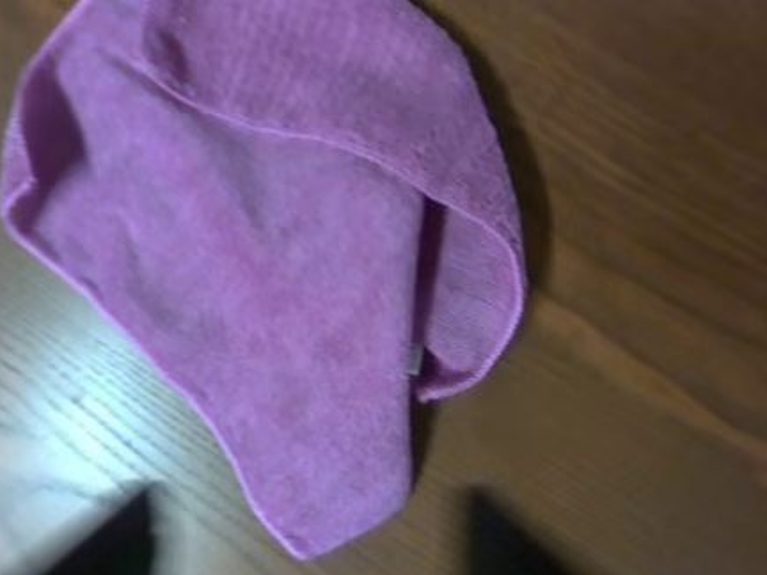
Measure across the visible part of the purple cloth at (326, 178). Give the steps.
True size ≈ 20.6 cm
Edges: (136, 344), (464, 60)
Size in the image = sqrt((464 - 136)^2 + (344 - 60)^2) = 434 px
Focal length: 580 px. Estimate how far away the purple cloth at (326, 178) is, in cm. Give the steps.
Depth = focal length * true size / size in the image = 580 * 20.6 / 434 = 27.5 cm
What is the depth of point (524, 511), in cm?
28.1
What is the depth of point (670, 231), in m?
0.263
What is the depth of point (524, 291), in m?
0.267
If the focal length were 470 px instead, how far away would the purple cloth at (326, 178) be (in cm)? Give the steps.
Depth = focal length * true size / size in the image = 470 * 20.6 / 434 = 22.3 cm
